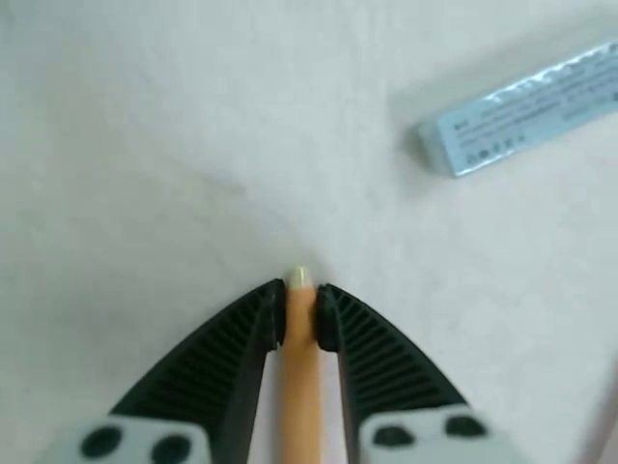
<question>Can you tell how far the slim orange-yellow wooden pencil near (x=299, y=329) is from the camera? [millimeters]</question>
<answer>128 millimeters</answer>
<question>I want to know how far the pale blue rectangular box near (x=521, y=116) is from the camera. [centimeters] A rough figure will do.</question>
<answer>11 centimeters</answer>
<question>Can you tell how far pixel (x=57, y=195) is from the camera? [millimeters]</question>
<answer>127 millimeters</answer>
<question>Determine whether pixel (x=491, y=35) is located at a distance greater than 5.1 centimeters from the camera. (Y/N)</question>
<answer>Y</answer>
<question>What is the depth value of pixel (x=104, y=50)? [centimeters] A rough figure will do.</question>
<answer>12 centimeters</answer>
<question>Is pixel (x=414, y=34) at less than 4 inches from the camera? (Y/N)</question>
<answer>N</answer>
